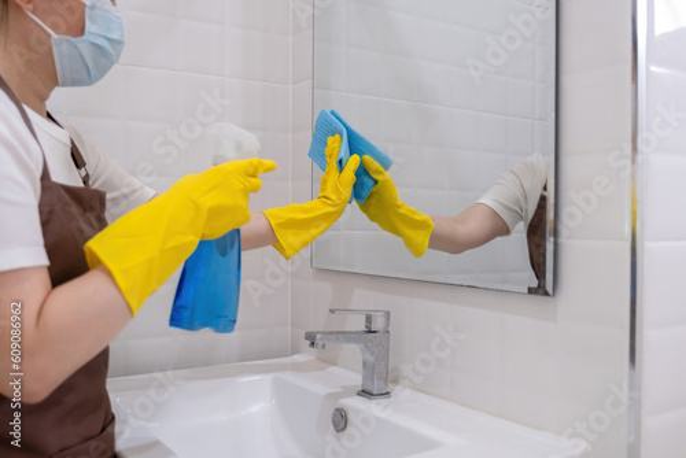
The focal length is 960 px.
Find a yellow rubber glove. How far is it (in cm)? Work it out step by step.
Position in the image: (174, 226)
Opposite edges: (110, 272), (270, 161)
Apparent span = √((270 - 110)² + (272 - 161)²) = 195 px
Actual span ≈ 22.7 cm
Distance = focal length × actual span / apparent span = 960 × 22.7 / 195 = 111.8 cm
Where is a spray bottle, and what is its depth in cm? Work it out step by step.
Position in the image: (216, 257)
Opposite edges: (202, 328), (235, 125)
Apparent span = √((235 - 202)² + (328 - 125)²) = 206 px
Actual span ≈ 27.5 cm
Distance = focal length × actual span / apparent span = 960 × 27.5 / 206 = 128.2 cm
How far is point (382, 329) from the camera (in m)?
1.54
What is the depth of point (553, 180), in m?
1.32
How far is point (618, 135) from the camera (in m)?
1.26
